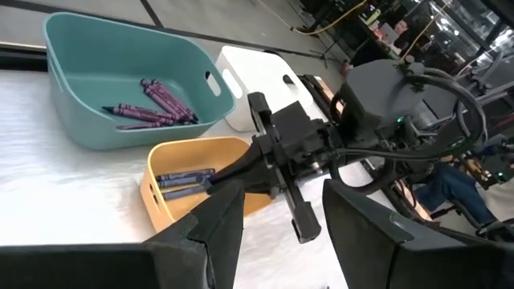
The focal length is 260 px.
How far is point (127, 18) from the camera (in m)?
1.822
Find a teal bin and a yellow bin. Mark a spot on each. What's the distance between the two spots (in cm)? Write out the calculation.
Teal bin: at (106, 53), depth: about 33.2 cm
Yellow bin: at (182, 156), depth: about 31.7 cm
Difference in the image plane: about 16.8 cm
Depth difference = 33.2 - 31.7 = 1.5 cm
Straight-line distance = sqrt(difference in the image plane^2 + depth difference^2) = sqrt(16.8^2 + 1.5^2) = 16.9 cm
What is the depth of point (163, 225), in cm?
26.4
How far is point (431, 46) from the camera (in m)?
3.880
